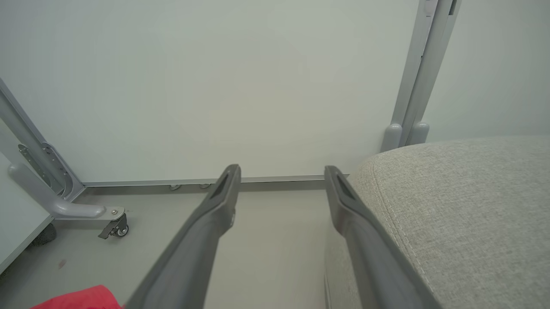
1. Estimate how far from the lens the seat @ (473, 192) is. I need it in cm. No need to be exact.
approximately 18cm
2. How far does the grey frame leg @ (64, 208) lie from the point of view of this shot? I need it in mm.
approximately 550mm
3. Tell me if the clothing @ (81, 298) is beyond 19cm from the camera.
yes
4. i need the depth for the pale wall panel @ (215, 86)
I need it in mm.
approximately 475mm
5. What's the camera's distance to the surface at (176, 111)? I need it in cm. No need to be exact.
approximately 51cm
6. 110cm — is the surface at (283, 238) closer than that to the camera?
yes
